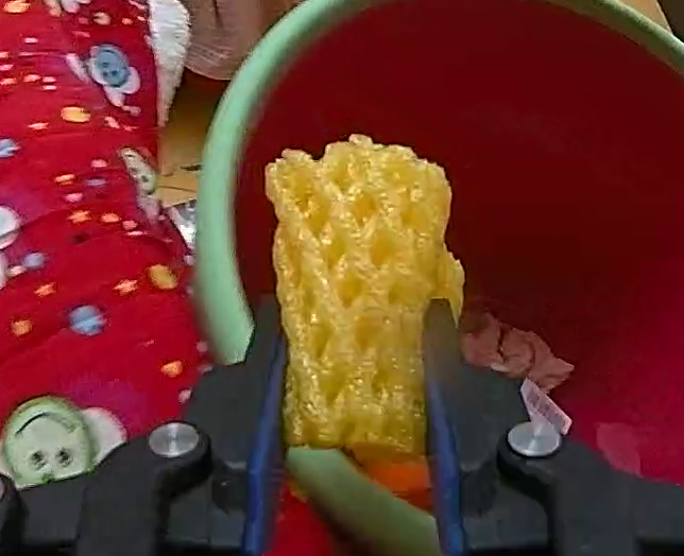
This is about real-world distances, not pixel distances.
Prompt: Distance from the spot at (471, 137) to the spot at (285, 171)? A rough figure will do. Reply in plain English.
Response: The Euclidean distance from the spot at (285, 171) to the spot at (471, 137) measures 21 cm.

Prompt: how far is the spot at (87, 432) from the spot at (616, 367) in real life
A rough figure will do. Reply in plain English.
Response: As the crow flies, the spot at (616, 367) to the spot at (87, 432) is 31 cm.

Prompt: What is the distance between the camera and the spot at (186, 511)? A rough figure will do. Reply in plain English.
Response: Looking through the camera, the spot at (186, 511) is about 7 cm away.

